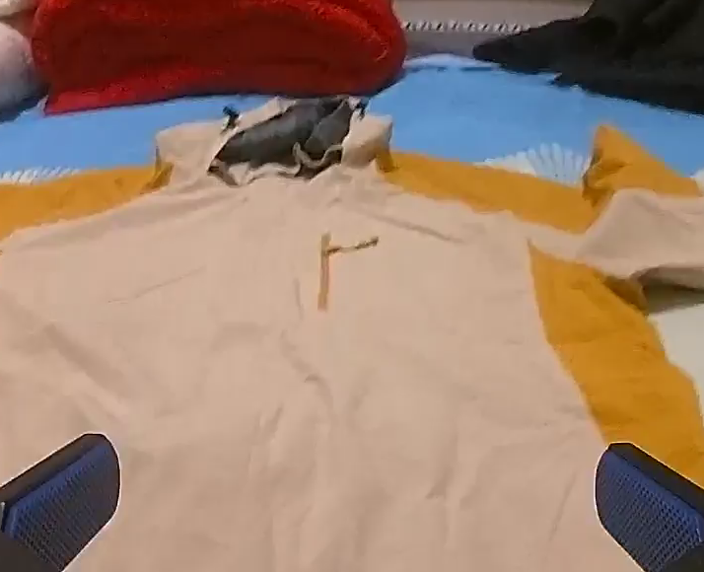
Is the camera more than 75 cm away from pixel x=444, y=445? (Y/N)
N
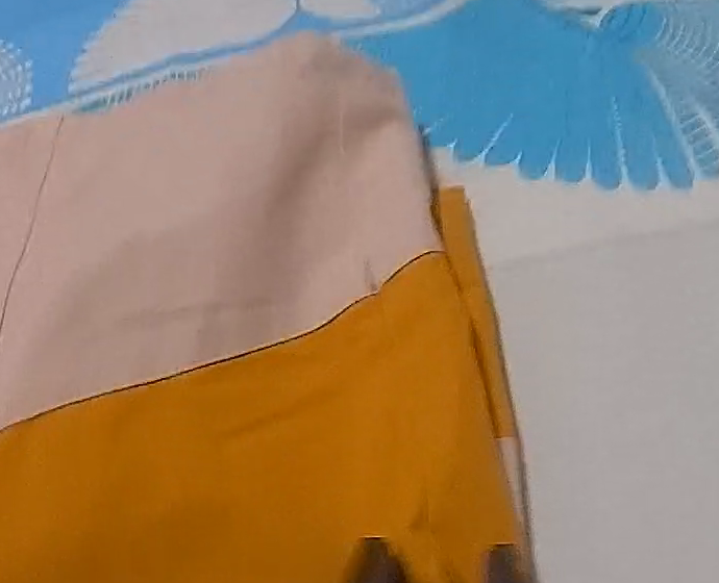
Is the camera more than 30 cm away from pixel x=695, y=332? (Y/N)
N
